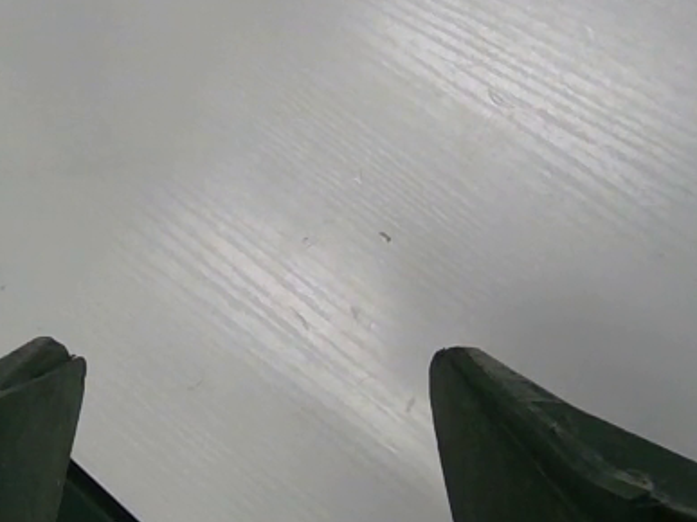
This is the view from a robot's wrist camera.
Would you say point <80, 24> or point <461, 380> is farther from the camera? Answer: Point <80, 24>
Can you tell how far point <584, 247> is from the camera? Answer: 0.248 m
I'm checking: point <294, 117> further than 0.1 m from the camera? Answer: Yes
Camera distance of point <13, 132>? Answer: 0.304 m
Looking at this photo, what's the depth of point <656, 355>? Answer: 0.243 m
